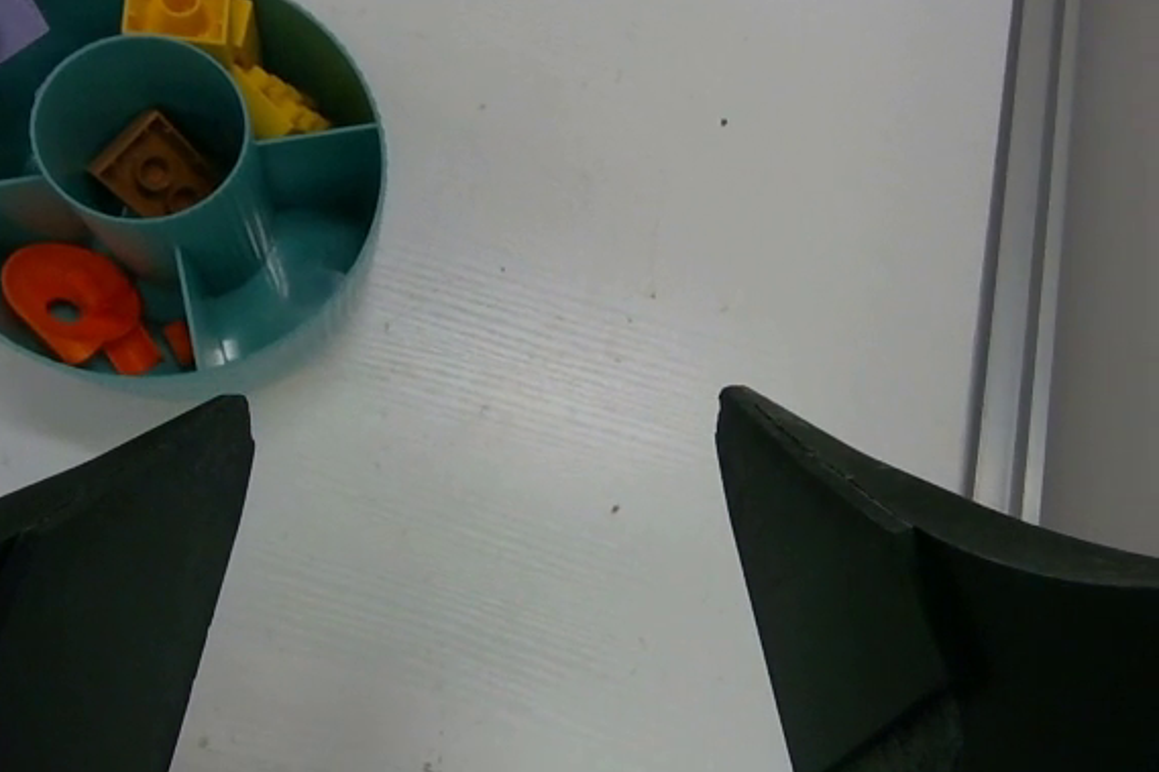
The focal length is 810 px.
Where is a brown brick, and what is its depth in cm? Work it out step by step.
Location: (155, 159)
Opposite edges: (122, 202), (188, 141)
Size in the image = sqrt((188 - 122)^2 + (202 - 141)^2) = 90 px
Actual size ≈ 3.2 cm
Depth = focal length * actual size / size in the image = 810 * 3.2 / 90 = 28.8 cm
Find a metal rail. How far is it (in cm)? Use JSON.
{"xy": [1007, 216], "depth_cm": 45.4}
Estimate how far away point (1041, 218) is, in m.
0.466
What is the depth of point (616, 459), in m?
0.370
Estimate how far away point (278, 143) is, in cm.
26.7
